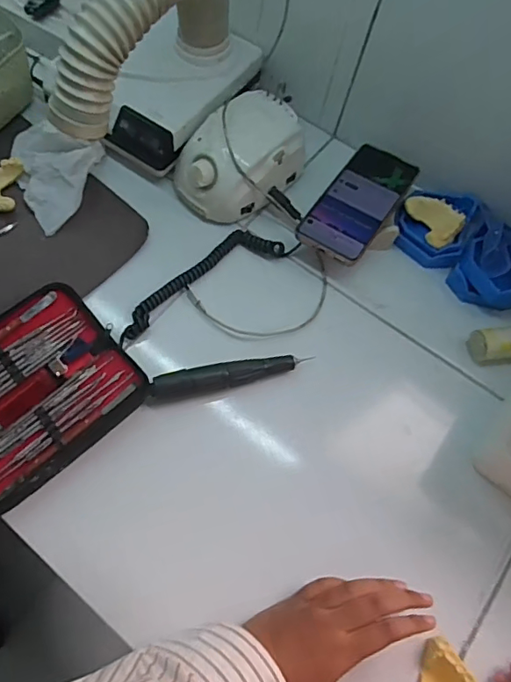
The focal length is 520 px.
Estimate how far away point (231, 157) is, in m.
0.565
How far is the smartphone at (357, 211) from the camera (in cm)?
58.9
